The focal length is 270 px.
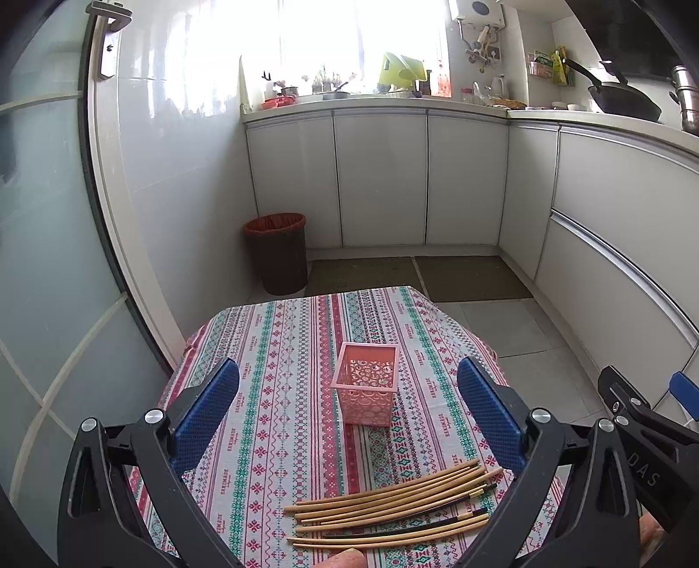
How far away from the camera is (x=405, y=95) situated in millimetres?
1255

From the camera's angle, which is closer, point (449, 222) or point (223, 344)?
point (223, 344)

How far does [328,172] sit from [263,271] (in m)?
0.521

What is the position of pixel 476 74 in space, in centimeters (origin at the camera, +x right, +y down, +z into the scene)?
(81.5, -136.1, 118.7)

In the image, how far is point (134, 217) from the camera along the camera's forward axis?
35.8cm

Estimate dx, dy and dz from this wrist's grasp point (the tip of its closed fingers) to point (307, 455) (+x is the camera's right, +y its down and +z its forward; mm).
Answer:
(-58, 197, 182)

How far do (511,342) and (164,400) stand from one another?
99.6 cm

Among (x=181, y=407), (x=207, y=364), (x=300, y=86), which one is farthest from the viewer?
(x=300, y=86)

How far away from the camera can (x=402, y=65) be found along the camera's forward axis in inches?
40.40

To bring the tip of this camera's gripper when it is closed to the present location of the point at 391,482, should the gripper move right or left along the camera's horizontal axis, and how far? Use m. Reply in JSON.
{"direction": "right", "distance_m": 0.052}

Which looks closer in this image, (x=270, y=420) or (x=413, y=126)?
(x=270, y=420)

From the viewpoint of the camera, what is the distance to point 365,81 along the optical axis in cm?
136.6

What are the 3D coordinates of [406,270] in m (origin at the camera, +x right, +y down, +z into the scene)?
(0.265, -0.073, 1.256)

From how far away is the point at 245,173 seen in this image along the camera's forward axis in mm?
1073

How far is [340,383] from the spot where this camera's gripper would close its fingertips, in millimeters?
205

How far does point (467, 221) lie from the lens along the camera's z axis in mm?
1213

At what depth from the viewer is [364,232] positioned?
1277mm

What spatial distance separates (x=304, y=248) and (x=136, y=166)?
77.0 centimetres

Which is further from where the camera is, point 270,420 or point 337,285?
point 337,285

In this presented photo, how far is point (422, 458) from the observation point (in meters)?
0.297

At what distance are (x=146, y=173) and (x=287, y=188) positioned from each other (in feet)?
2.425

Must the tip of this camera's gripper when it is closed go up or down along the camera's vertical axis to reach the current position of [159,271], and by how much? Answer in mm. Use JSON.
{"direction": "up", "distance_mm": 71}

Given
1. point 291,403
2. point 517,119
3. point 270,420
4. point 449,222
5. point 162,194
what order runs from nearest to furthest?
point 270,420 → point 291,403 → point 162,194 → point 517,119 → point 449,222

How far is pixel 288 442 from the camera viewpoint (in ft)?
1.083

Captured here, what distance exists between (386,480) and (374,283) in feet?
3.097

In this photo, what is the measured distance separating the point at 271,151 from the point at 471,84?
1329 millimetres

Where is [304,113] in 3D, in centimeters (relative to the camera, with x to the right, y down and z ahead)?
(-19.7, -74.0, 97.9)
